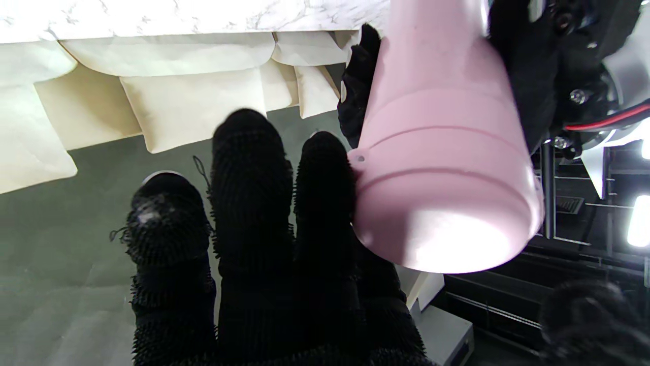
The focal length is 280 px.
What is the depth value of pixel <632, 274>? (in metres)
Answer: 2.645 metres.
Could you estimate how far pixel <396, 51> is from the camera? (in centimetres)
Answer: 13.5 centimetres.
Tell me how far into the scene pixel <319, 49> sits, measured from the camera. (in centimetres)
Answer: 80.9 centimetres.
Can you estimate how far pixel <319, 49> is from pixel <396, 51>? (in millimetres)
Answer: 754 millimetres.
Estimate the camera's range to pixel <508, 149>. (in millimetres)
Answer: 90 millimetres.
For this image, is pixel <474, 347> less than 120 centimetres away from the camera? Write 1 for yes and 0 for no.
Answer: 0
